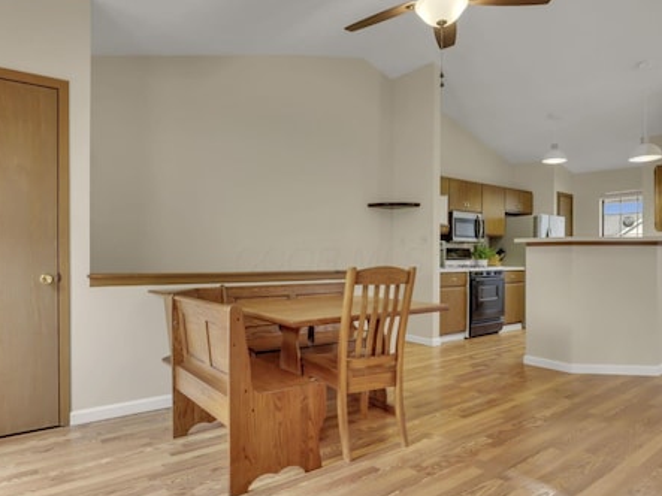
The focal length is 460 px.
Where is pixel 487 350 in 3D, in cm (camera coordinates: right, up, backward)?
(167, -109, -483)

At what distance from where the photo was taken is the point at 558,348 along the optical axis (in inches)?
160

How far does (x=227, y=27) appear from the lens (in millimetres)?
3902

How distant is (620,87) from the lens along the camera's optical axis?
4.83 metres

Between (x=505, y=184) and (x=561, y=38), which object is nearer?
(x=561, y=38)

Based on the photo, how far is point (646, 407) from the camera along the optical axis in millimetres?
3059

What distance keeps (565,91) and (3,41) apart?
512 cm

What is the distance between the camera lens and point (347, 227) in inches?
203

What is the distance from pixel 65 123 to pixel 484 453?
3015mm

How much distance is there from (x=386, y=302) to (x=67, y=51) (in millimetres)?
2408

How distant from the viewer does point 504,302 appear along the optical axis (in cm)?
596

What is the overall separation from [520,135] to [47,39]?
5616 mm

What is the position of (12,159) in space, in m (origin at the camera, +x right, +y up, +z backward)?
(-1.79, 0.50, -2.57)

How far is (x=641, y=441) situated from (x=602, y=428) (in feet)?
0.71

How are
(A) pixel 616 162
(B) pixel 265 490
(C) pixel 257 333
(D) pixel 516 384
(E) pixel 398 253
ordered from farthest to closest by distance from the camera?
(A) pixel 616 162
(E) pixel 398 253
(D) pixel 516 384
(C) pixel 257 333
(B) pixel 265 490

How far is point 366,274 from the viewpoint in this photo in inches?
85.6

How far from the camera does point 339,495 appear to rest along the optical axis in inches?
75.9

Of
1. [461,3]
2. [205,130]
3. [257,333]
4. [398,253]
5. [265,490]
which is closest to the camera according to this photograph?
[265,490]

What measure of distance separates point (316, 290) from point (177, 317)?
3.47 feet

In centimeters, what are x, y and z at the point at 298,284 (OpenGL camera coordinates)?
(-23, -26, -320)

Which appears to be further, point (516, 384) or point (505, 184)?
point (505, 184)

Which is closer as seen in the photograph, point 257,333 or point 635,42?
point 257,333

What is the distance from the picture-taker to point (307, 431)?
7.01 ft
